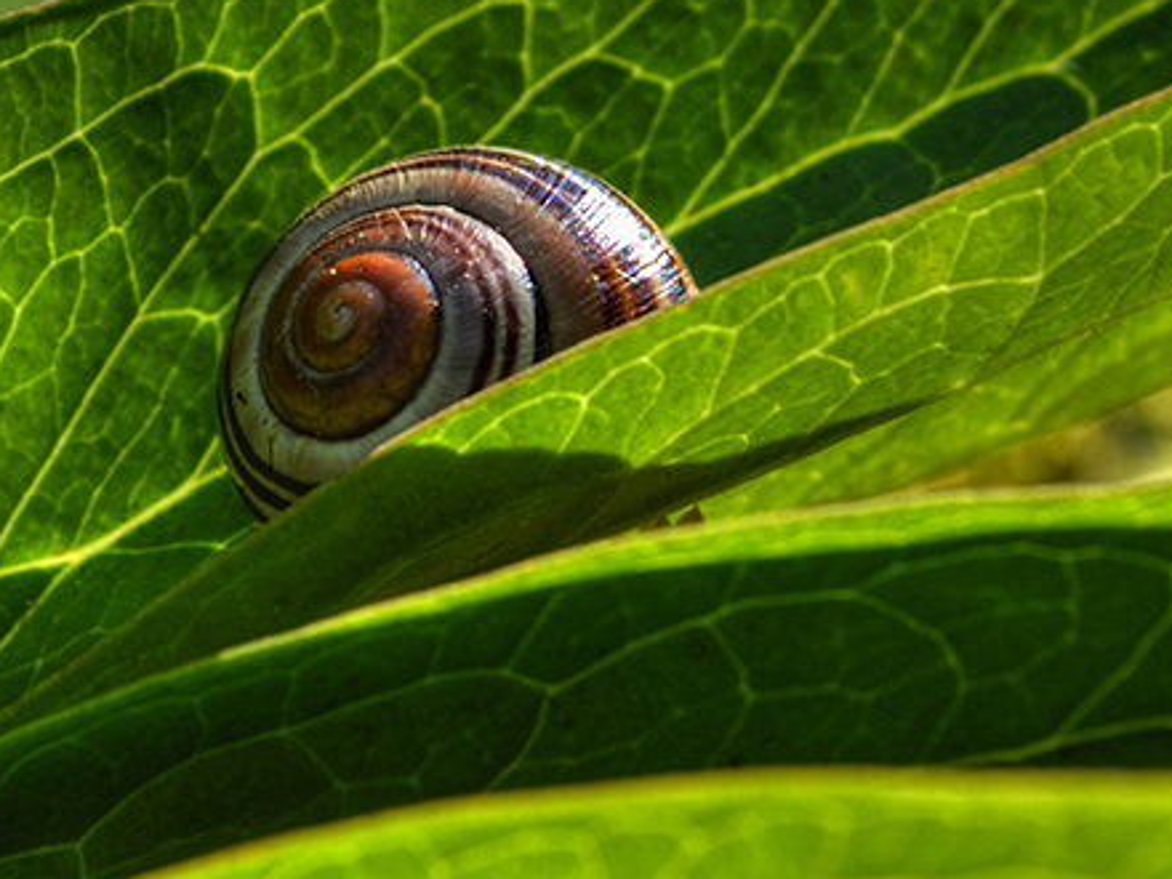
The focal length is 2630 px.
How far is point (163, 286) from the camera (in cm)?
11.3
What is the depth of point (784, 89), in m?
0.115
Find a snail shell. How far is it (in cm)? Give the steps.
Pixel: (422, 304)
Opposite edges: (219, 411), (624, 198)
Size in the image = √((624 - 219)² + (411 - 198)²) = 458 px
Real size ≈ 2.0 cm
Depth = focal length · real size / size in the image = 2630 · 2.0 / 458 = 11.5 cm
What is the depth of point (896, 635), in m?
0.091
